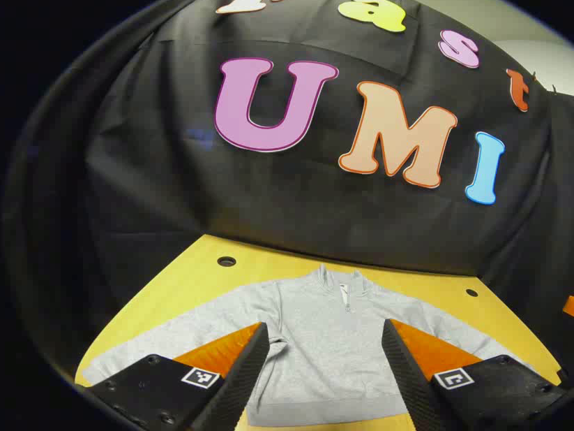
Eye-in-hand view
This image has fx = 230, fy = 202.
distance from camera to the grey sweater at pixel <328, 350>: 33 cm
distance from camera to the surface at <280, 303>: 45 cm
distance from camera to the surface at <268, 249>: 68 cm
distance from camera to the surface at <225, 361>: 8 cm
distance from camera to the surface at <503, 226>: 48 cm
distance from camera to the surface at <510, 165>: 43 cm
